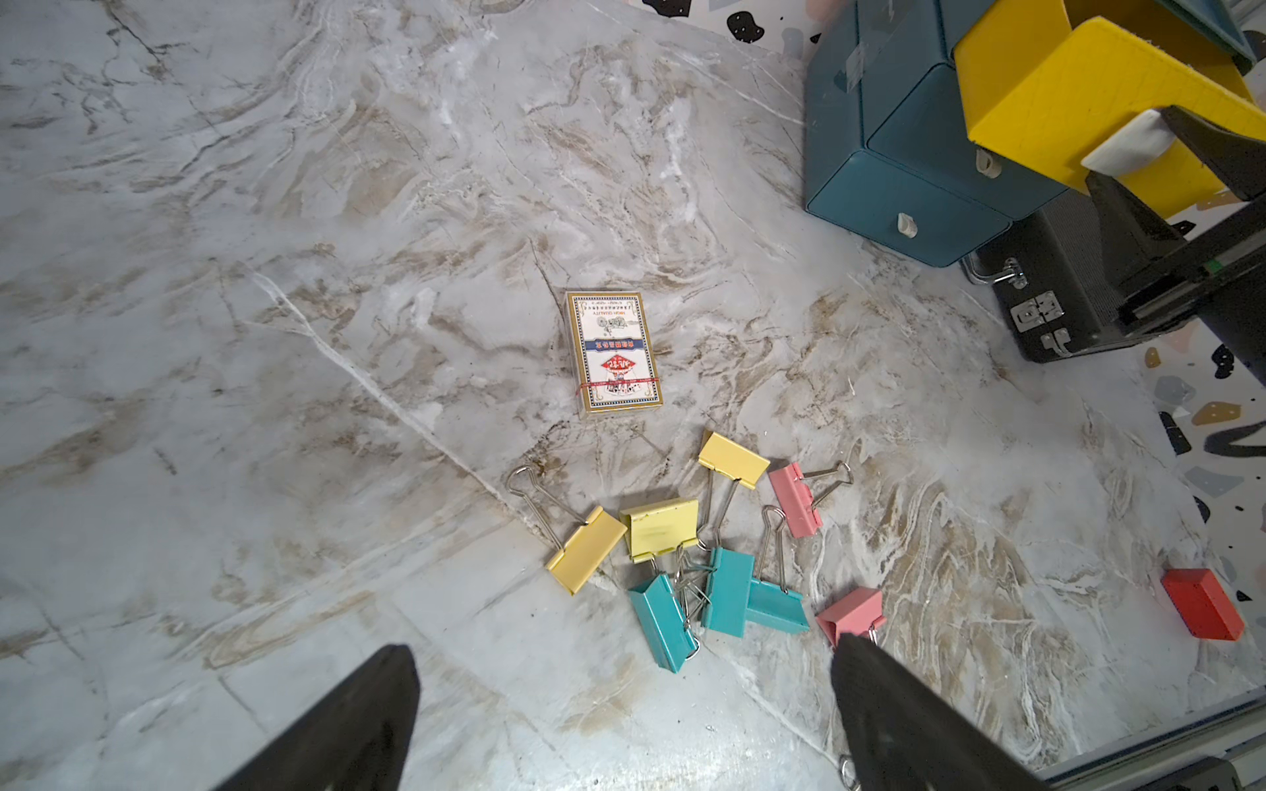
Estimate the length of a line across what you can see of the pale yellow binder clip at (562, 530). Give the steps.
Physical size ≈ 7.7 cm
Edge pixels: (505, 484), (601, 562)
Apparent size = √((601 - 505)² + (562 - 484)²) = 124 px
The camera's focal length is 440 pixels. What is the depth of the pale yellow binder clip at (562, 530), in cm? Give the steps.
Distance = focal length × physical size / apparent size = 440 × 7.7 / 124 = 27.3 cm
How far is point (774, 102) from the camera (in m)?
0.49
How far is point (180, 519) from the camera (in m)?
0.23
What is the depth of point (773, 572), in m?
0.33
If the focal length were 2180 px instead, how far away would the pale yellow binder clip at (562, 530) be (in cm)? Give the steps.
Distance = focal length × physical size / apparent size = 2180 × 7.7 / 124 = 135.4 cm
